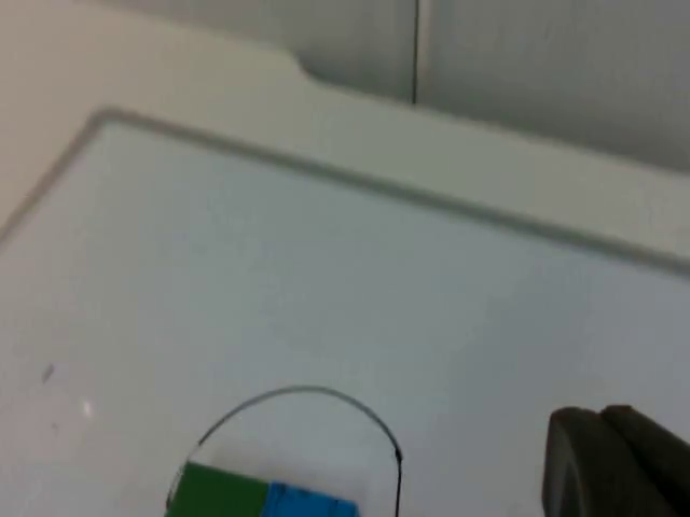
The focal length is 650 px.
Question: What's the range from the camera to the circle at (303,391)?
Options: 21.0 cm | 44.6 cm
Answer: 44.6 cm

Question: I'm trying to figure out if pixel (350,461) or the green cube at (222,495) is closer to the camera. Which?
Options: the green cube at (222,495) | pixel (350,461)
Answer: the green cube at (222,495)

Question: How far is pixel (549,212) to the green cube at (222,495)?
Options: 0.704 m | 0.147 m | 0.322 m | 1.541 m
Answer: 0.322 m

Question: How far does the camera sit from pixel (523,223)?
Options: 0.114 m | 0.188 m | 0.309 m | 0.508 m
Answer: 0.508 m

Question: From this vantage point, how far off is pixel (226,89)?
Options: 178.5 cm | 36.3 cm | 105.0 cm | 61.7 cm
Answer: 61.7 cm

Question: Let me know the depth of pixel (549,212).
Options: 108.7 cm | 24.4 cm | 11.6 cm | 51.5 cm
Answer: 51.5 cm

